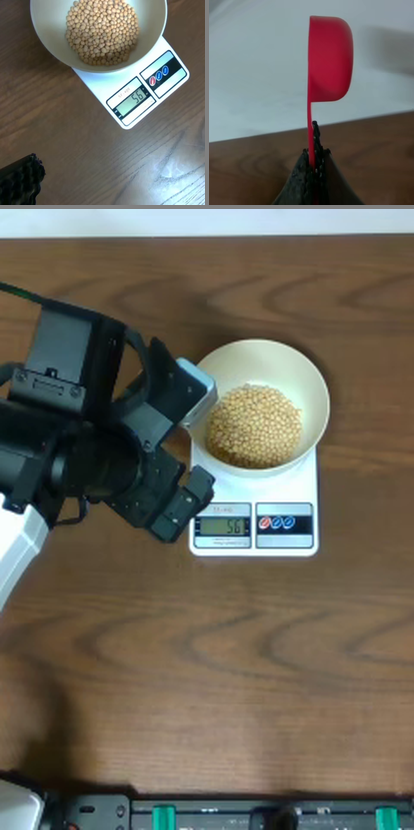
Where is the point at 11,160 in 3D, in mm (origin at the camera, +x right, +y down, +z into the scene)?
(-148, 96, 329)

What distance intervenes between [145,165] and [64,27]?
0.852 feet

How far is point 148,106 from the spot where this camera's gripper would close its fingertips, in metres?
0.223

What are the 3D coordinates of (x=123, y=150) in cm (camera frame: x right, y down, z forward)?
(3.7, 8.2, 31.8)

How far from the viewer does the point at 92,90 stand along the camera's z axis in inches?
12.17

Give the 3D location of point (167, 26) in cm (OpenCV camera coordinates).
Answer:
(11.9, -14.0, 32.5)

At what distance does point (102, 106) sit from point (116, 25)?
133 millimetres

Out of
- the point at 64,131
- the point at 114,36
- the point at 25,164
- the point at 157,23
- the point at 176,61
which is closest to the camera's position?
the point at 25,164

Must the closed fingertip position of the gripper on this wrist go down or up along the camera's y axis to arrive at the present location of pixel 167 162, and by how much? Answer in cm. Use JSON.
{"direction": "down", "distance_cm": 7.2}

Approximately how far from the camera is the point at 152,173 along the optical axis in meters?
0.312

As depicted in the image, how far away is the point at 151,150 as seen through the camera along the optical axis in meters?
0.314

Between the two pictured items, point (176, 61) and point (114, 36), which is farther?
point (176, 61)

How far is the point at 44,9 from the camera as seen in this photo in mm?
255

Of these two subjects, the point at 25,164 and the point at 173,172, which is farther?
the point at 173,172

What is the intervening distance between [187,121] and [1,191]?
30.3cm

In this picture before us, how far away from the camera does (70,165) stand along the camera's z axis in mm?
322

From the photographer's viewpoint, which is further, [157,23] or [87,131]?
[87,131]

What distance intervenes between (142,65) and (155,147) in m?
0.142

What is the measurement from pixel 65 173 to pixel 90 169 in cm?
4.2

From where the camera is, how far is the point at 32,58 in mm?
337

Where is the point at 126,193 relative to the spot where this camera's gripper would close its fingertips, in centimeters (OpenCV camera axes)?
(2.7, 12.2, 21.9)

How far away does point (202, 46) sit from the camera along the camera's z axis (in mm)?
318

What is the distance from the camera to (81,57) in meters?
0.286

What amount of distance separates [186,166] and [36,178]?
0.936 feet

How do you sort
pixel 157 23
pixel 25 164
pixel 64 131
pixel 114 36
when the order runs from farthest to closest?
1. pixel 64 131
2. pixel 114 36
3. pixel 157 23
4. pixel 25 164

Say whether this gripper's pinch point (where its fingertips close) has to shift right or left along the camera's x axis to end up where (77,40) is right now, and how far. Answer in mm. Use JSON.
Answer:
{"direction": "left", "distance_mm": 50}

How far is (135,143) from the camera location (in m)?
0.317
